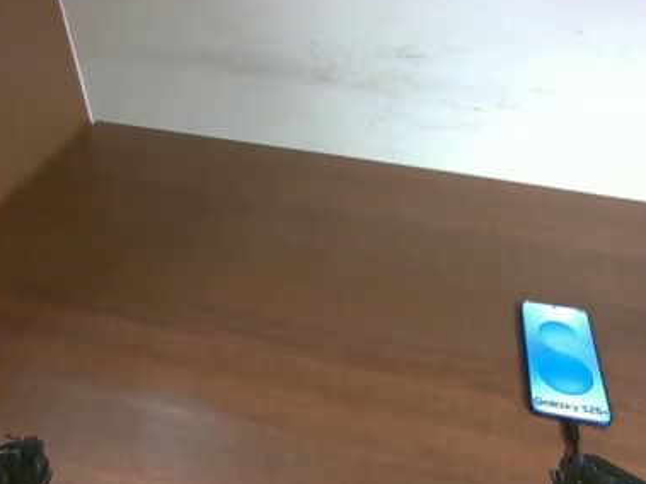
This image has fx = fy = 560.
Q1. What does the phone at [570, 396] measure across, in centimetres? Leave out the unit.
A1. 7.4

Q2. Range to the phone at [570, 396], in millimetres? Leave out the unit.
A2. 542

